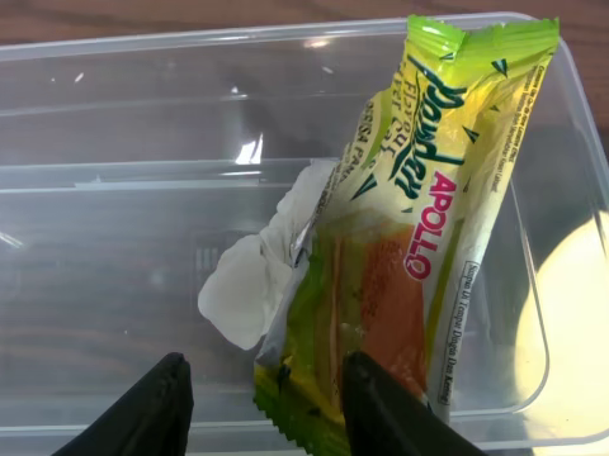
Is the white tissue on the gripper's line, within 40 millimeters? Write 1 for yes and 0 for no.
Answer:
0
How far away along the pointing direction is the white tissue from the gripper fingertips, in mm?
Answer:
~98 millimeters.
